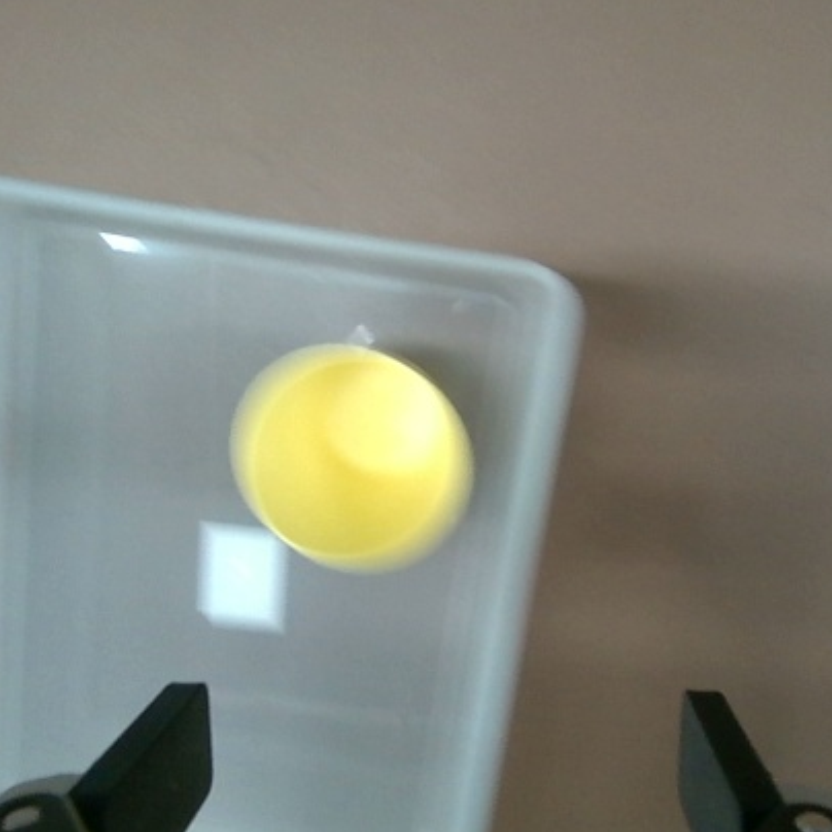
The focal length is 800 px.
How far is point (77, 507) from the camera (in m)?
0.365
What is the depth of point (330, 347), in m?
0.354
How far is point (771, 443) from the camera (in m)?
0.364
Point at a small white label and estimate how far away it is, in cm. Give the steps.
Pixel: (241, 559)
Edges: (241, 626), (244, 527)
Span in the image = sqrt((244 - 241)^2 + (626 - 527)^2) = 99 px
True span: about 4.9 cm
Distance from the camera = focal length * true span / span in the image = 800 * 4.9 / 99 = 39.6 cm
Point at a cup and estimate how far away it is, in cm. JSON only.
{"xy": [353, 460], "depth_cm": 36.1}
